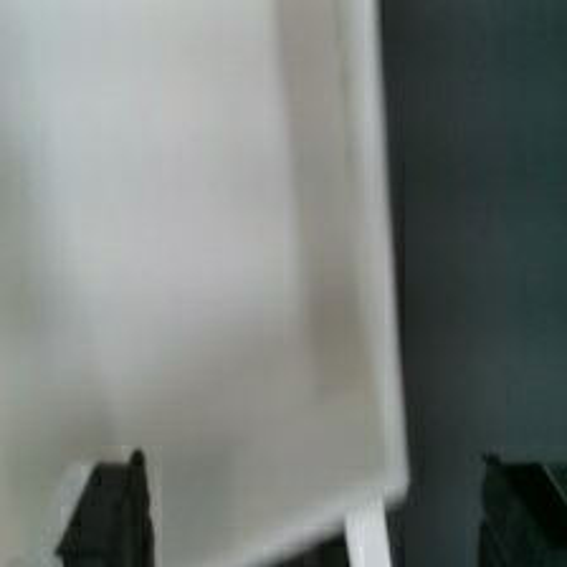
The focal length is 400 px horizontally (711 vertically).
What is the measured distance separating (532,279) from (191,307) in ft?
0.642

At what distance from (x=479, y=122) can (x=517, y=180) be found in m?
0.030

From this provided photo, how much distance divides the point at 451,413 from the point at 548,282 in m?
0.070

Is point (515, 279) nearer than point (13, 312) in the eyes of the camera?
No

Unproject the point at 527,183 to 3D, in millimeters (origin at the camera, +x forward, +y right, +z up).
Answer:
(223, 133, 30)

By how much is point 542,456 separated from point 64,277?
28.9 centimetres

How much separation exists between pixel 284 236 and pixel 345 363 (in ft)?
0.183

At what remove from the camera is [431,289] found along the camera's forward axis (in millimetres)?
229

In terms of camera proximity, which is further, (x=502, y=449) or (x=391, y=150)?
(x=502, y=449)

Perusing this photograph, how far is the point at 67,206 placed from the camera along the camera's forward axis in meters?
0.202

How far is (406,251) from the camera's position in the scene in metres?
0.224

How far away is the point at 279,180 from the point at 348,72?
46mm

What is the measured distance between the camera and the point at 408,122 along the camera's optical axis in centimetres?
21.2

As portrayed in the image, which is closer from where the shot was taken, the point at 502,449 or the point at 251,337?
the point at 251,337

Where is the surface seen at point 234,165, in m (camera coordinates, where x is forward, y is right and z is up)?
(0.206, -0.028, 0.033)

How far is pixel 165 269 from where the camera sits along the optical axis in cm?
21.2

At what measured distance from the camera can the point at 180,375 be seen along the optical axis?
22.1 cm

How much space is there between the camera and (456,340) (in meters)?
0.236

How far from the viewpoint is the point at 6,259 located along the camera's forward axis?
0.626ft

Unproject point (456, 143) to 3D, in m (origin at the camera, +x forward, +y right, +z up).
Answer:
(0.216, 0.091, 0.041)

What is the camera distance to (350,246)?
0.219m
